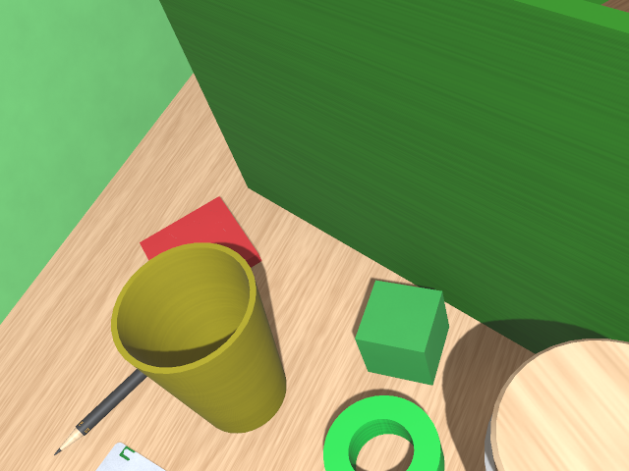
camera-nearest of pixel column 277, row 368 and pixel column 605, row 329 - pixel column 605, row 329
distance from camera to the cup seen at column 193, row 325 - 41cm
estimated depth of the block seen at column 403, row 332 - 38cm
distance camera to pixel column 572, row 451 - 25cm
